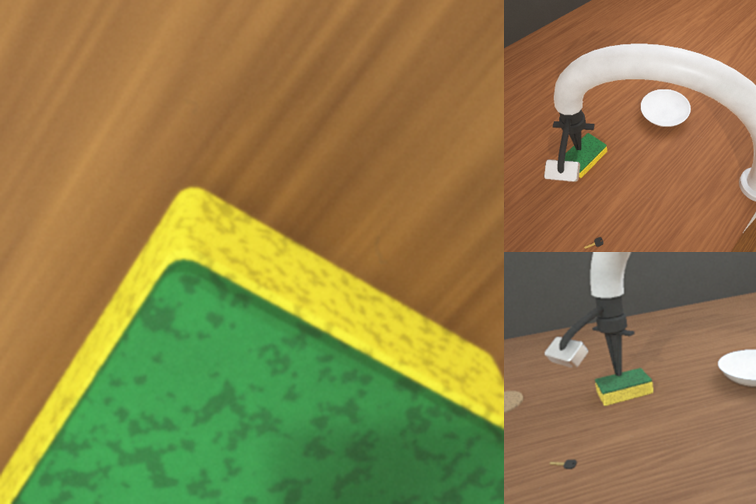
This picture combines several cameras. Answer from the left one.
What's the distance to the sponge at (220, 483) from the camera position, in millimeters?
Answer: 123
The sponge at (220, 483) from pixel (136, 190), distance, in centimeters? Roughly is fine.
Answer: 5
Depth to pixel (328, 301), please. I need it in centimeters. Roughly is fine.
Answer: 13
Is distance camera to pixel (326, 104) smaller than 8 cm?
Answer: No.
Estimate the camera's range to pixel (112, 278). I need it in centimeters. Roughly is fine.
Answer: 14
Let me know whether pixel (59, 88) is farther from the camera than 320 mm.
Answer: No.
